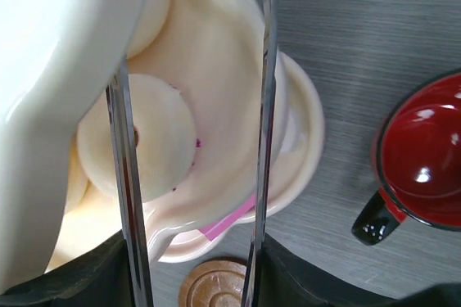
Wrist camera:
If the camera were focused on the white donut seen at x=163, y=119, would switching to the red mug seen at x=416, y=146 mean focusing farther away?
yes

If a tool sweeps the red mug seen at x=416, y=146 leftward in the camera image, does the red mug seen at x=416, y=146 get closer to the white donut seen at x=163, y=119?
yes

Which side of the red mug seen at x=416, y=146, right or left as the camera sees it, would you poke so that it slides farther from the white donut seen at x=163, y=119?
left

